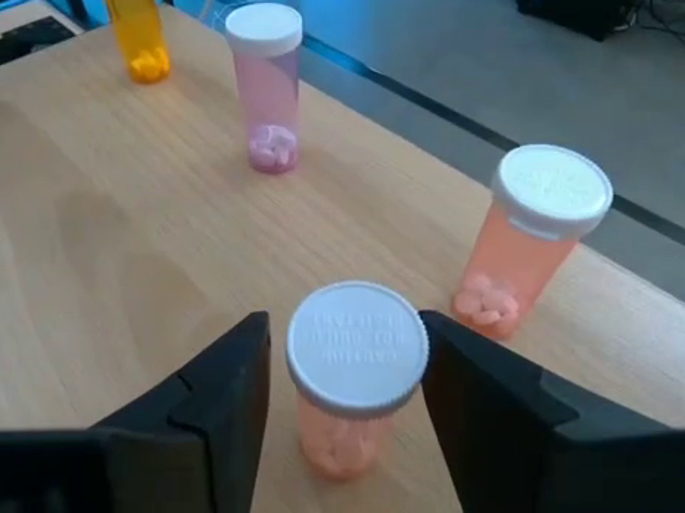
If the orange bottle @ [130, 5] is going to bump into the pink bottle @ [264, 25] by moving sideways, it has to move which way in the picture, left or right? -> right
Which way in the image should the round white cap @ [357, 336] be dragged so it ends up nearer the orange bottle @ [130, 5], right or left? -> left
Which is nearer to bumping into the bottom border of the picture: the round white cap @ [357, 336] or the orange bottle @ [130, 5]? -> the round white cap
